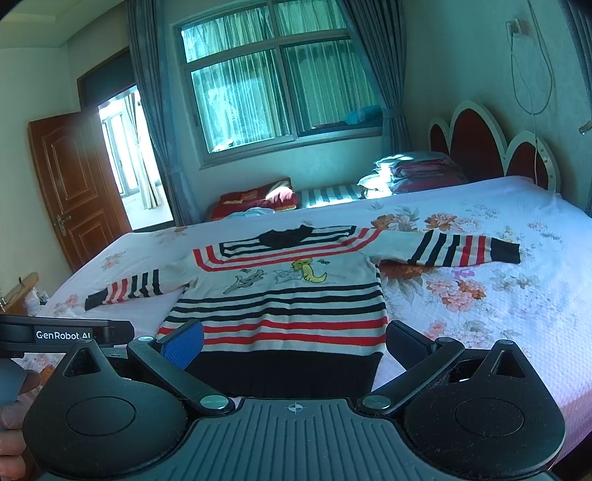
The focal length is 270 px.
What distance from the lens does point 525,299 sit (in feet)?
1.22

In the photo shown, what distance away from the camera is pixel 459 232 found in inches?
25.09

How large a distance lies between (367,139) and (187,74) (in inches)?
68.55

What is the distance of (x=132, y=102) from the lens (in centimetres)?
335.7

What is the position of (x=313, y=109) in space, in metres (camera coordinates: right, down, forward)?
(0.189, -1.313, 2.232)

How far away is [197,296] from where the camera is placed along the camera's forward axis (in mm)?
610

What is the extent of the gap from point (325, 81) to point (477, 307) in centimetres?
237.0

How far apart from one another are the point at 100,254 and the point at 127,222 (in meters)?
2.12

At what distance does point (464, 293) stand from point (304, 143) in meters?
2.05

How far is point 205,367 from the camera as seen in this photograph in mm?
411

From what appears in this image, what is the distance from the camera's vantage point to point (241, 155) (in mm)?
2272

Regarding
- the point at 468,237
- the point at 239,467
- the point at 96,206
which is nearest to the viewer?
the point at 239,467

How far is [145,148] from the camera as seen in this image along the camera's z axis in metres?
3.67

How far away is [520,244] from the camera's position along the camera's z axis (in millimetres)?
511

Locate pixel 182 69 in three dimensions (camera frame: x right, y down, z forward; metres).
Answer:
(-1.012, -1.707, 1.946)

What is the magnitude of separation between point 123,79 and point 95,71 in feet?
1.55

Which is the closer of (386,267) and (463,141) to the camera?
(386,267)

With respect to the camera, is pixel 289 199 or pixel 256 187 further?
pixel 256 187

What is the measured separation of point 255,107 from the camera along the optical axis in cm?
217.1

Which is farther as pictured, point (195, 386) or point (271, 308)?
point (271, 308)

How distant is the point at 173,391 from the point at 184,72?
8.983 ft

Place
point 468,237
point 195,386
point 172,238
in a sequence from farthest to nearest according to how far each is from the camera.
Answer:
point 172,238
point 468,237
point 195,386

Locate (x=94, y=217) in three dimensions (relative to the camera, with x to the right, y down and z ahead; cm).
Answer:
(-204.2, -39.9, 227.9)
